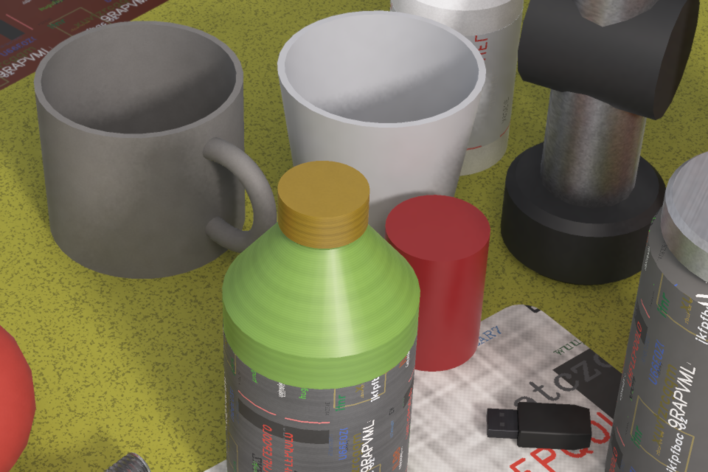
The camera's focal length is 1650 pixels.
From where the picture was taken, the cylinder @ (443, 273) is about twenty-five inches away.
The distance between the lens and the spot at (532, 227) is twenty-eight inches.
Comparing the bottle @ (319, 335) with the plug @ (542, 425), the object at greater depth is the plug.
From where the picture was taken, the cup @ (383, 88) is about twenty-nine inches away.
